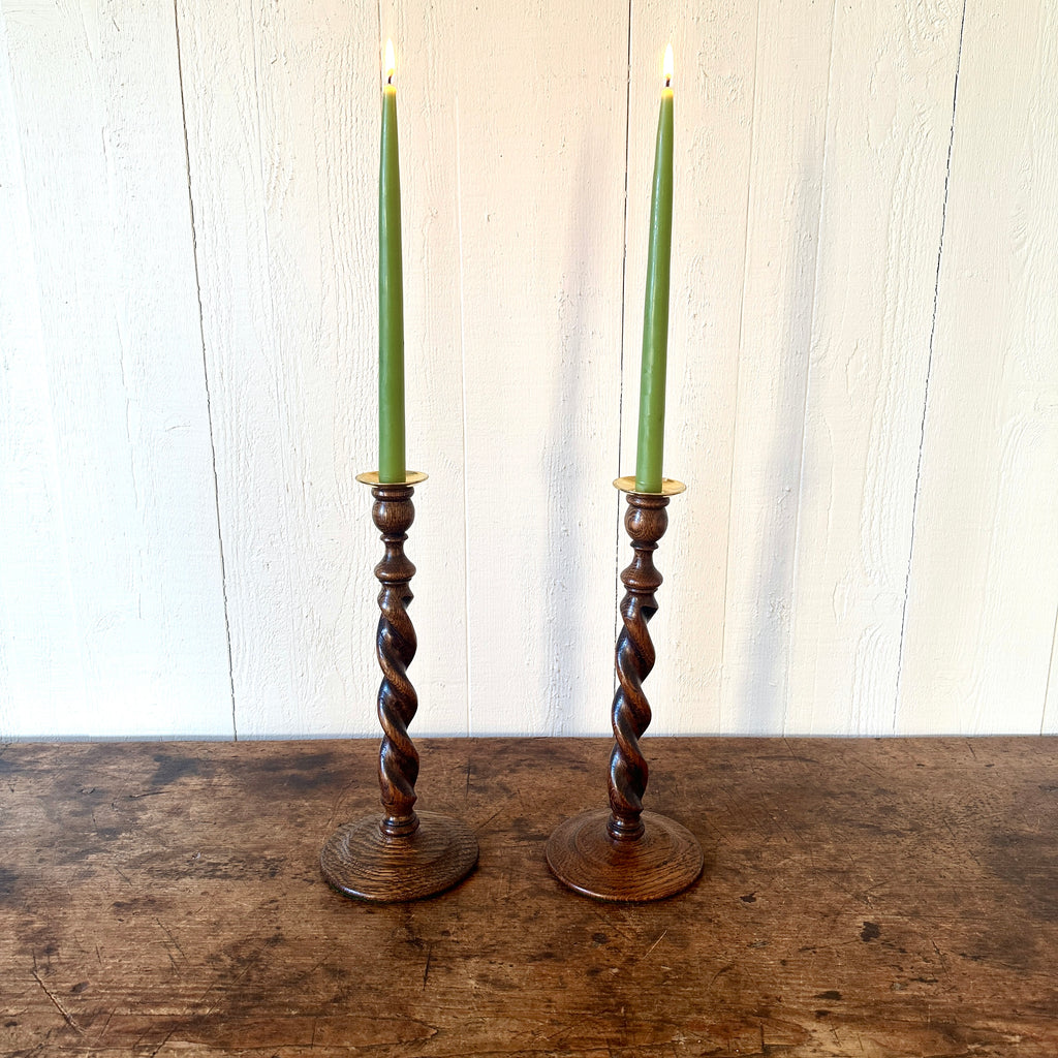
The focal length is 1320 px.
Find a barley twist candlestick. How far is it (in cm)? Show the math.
Pixel: (399, 829)
Endpoints: (393, 486), (399, 898)
Apparent span = sqrt((399 - 393)**2 + (898 - 486)**2) = 412 px
True span ~ 30.6 cm
Depth = focal length * true span / apparent span = 1320 * 30.6 / 412 = 98.0 cm
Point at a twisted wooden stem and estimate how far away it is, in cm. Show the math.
Pixel: (397, 659)
Endpoints: (394, 485), (400, 834)
Apparent span = sqrt((400 - 394)**2 + (834 - 485)**2) = 349 px
True span ~ 25.8 cm
Depth = focal length * true span / apparent span = 1320 * 25.8 / 349 = 97.6 cm
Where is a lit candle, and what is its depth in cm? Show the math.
Pixel: (658, 299)
Endpoints: (646, 489), (671, 44)
Apparent span = sqrt((671 - 646)**2 + (489 - 44)**2) = 446 px
True span ~ 31.6 cm
Depth = focal length * true span / apparent span = 1320 * 31.6 / 446 = 93.5 cm
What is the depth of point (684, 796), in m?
1.097
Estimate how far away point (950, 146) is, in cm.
112.7
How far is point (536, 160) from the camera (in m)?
1.118
